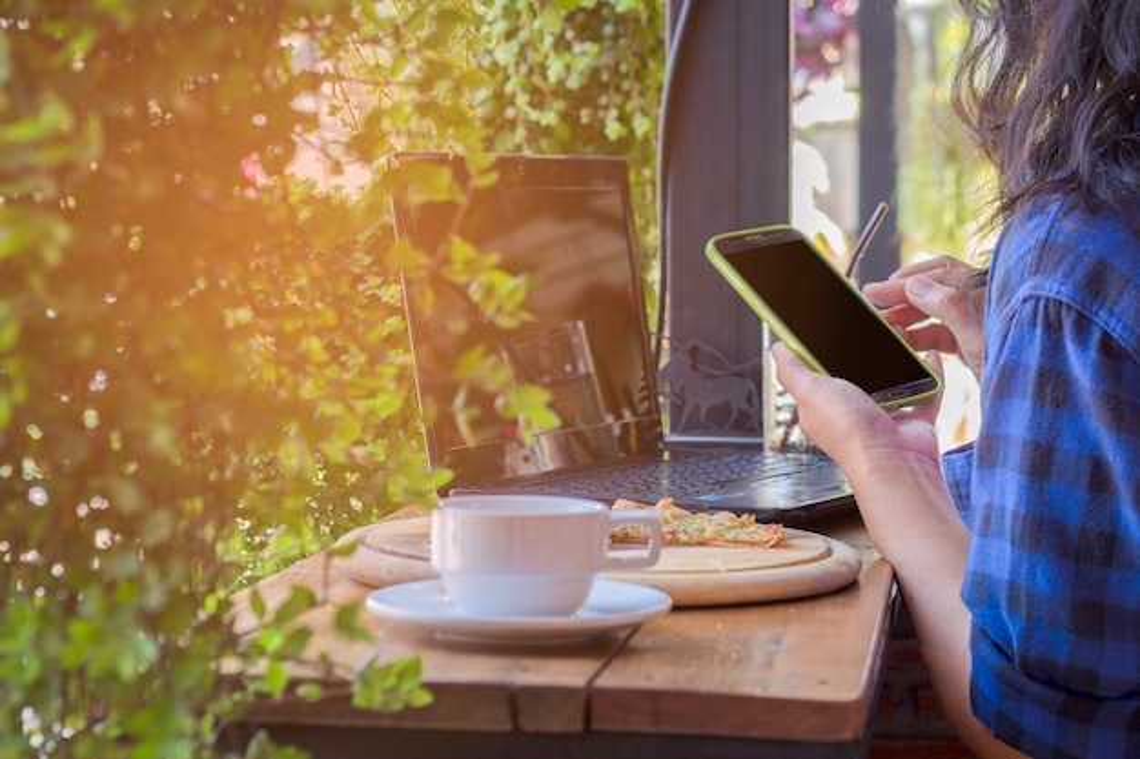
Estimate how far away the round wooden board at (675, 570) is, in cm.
114.5
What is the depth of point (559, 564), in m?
0.94
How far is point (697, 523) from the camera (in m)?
1.26
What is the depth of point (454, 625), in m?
0.95
